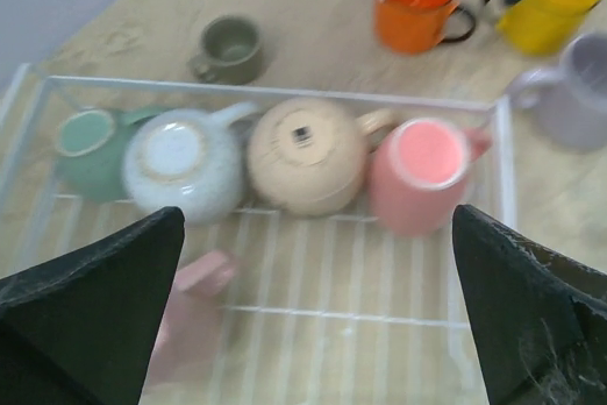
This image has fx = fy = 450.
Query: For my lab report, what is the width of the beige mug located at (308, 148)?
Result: 9.3 centimetres
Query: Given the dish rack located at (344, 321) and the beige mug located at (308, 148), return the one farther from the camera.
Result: the dish rack
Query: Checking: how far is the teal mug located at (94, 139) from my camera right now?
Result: 37.3 centimetres
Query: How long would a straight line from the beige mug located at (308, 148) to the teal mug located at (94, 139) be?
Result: 18.3 centimetres
